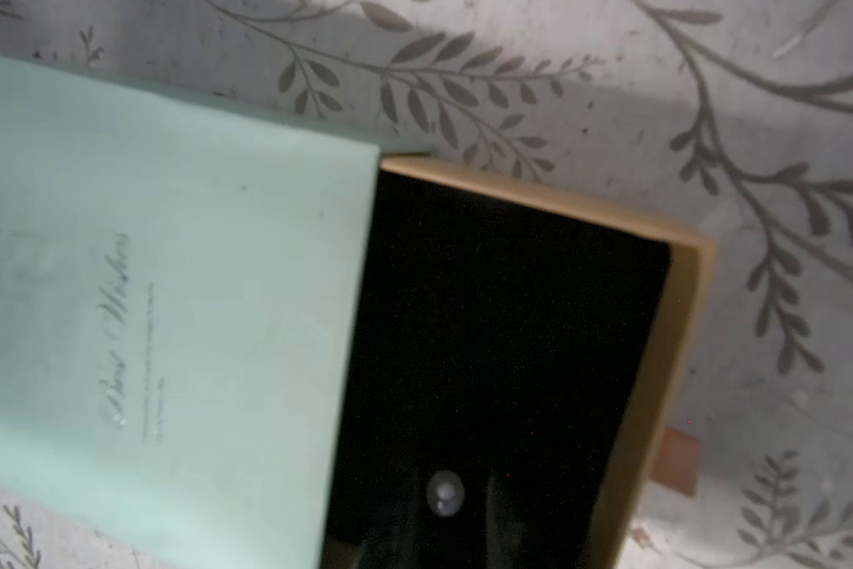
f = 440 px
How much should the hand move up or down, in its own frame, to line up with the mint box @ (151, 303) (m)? Go 0.037 m up.
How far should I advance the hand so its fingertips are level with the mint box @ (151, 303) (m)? 0.014 m from the fingertips.
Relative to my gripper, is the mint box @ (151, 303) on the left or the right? Left, as far as I can tell.
